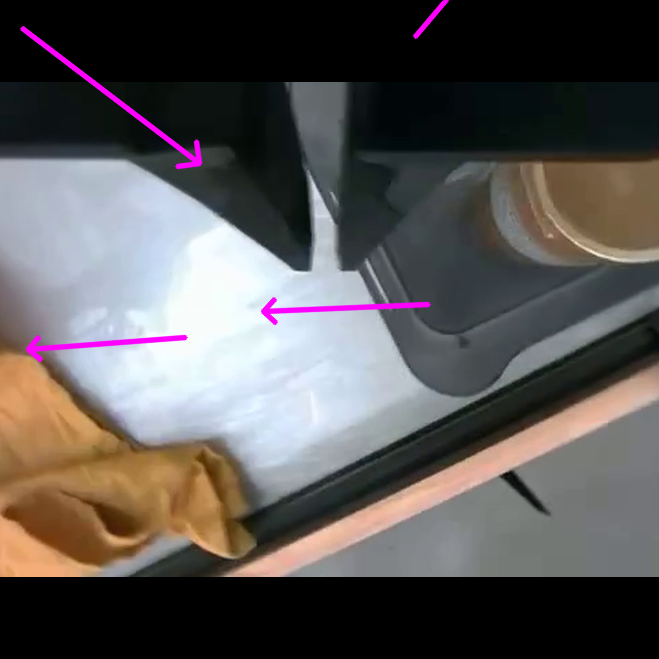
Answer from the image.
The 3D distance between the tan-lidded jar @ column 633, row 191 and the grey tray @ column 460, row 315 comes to 12.0 centimetres.
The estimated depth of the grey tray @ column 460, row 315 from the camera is 24.0 centimetres.
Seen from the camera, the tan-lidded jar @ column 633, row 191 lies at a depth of 12.6 centimetres.
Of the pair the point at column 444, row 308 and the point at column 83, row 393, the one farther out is the point at column 83, row 393.
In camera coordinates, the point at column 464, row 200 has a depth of 23.1 centimetres.
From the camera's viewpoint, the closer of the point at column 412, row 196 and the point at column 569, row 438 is the point at column 412, row 196.
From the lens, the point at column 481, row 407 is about 24.0 centimetres away.
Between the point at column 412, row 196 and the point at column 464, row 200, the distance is 18.1 centimetres.
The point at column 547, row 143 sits 3.2 centimetres from the camera.
